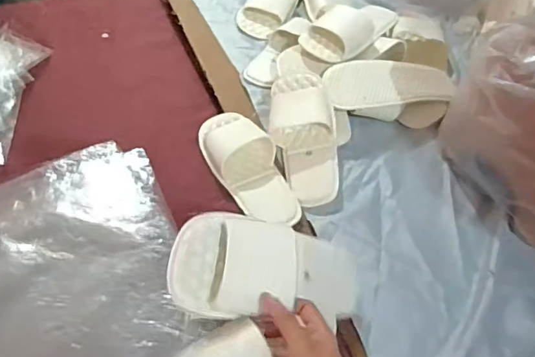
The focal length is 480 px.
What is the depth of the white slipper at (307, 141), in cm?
76.4
